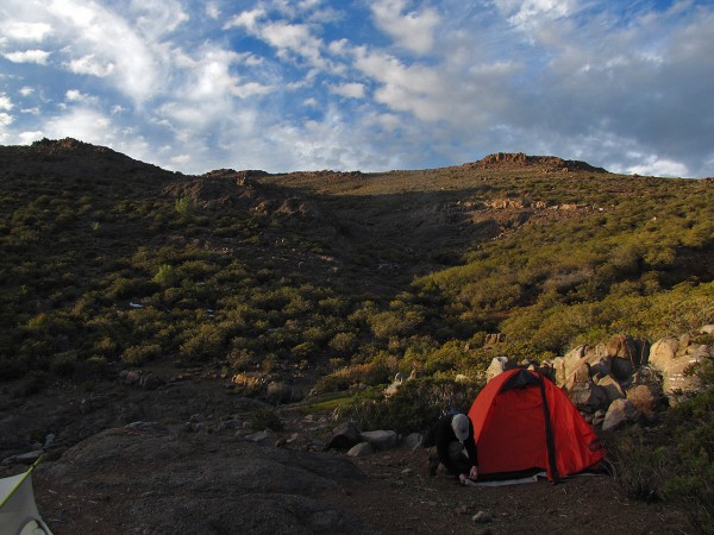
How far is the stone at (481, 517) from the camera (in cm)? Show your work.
Endpoints: (471, 517), (492, 516)
Actual span ≈ 20.3 cm
Span in pixels = sqrt((492 - 471)^2 + (517 - 516)^2) = 21 px
Focal length ≈ 520 px
Distance = focal length * actual span / span in pixels = 520 * 20.3 / 21 = 502.7 cm
